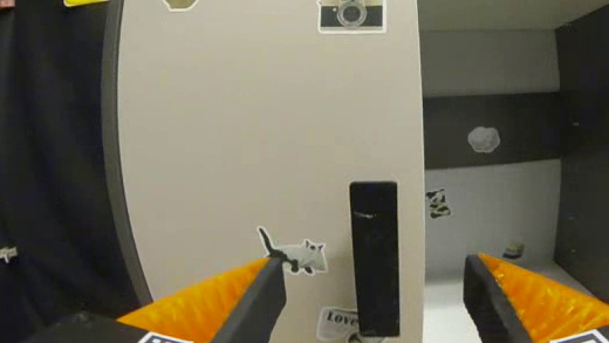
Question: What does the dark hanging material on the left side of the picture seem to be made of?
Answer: It seems to be made of black fabric.

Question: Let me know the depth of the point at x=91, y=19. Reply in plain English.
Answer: Around 68.5 cm.

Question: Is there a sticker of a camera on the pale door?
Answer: Yes, there is a camera sticker near the top of the door.

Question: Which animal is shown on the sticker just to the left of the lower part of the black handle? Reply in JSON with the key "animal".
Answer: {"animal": "cat"}

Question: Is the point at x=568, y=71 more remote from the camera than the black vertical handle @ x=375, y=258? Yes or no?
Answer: yes

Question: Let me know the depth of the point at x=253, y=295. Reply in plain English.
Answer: It's 13.0 cm away.

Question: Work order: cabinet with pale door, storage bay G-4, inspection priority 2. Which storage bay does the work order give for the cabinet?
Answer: The work order gives storage bay G-4.

